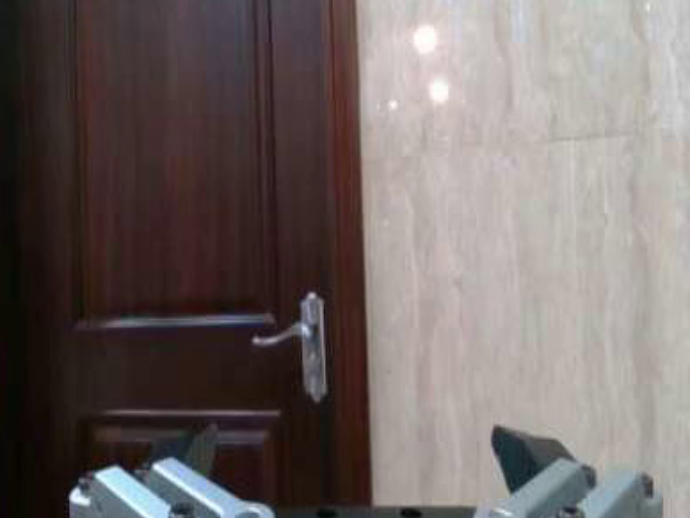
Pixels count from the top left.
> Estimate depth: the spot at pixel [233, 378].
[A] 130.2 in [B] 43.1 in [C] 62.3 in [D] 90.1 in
B
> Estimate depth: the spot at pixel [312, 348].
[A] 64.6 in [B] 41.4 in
B
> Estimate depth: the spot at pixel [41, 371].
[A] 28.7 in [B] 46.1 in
B
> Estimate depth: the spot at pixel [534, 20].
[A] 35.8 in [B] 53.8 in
A
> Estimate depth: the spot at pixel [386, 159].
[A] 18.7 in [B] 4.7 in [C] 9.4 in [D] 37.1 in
D
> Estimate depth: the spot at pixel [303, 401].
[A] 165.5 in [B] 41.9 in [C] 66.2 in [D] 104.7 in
B
